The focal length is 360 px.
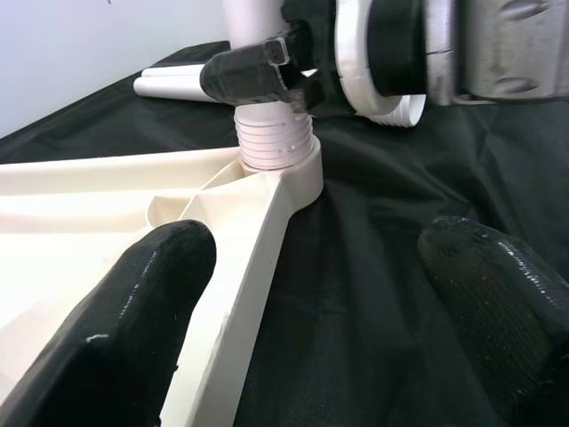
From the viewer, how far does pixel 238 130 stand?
21.5 centimetres

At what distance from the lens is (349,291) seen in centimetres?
18.0

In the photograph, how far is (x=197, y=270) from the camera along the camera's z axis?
85 millimetres

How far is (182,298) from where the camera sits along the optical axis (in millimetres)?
76

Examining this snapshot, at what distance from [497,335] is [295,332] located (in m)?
0.111

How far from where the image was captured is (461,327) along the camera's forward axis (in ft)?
0.259

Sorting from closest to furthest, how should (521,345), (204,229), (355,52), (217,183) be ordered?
(521,345)
(204,229)
(355,52)
(217,183)

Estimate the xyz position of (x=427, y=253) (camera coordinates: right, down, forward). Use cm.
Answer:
(3.5, 1.0, 9.3)

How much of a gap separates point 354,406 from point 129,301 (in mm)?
108

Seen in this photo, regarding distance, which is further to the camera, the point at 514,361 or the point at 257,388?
the point at 257,388

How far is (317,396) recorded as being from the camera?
143 millimetres

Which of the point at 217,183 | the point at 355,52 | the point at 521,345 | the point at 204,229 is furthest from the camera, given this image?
the point at 217,183

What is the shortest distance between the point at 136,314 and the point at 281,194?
0.154 metres

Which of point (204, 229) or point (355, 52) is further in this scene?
point (355, 52)

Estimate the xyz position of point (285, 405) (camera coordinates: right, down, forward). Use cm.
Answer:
(-0.1, 7.6, 14.3)

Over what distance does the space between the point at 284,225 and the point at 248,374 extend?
88 millimetres

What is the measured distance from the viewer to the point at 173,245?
0.259 feet

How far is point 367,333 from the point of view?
15.9cm

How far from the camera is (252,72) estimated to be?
0.493 feet

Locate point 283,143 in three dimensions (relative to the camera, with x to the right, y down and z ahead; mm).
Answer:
(-3, -39, 209)

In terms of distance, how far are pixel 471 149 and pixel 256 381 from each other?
0.204 m

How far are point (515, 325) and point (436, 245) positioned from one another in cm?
2.8

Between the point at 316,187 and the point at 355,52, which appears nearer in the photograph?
the point at 355,52
